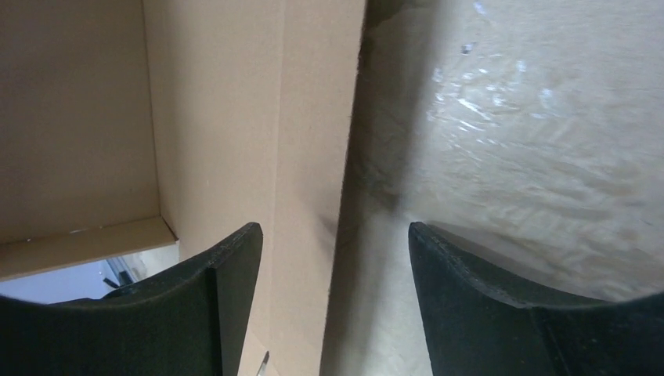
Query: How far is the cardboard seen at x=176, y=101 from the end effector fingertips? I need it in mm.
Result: 218 mm.
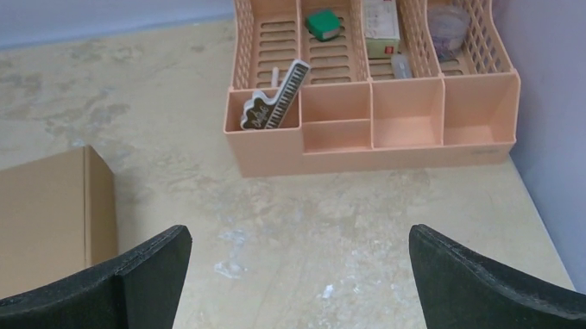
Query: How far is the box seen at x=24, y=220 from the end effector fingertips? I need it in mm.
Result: 384 mm.
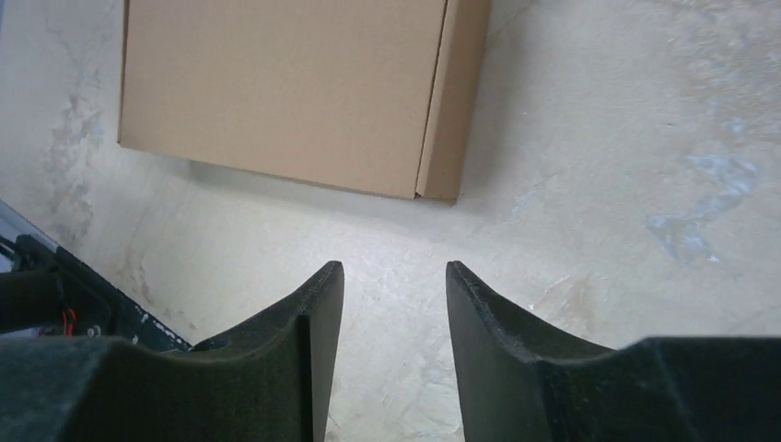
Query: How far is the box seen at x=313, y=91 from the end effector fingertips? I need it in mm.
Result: 131 mm.
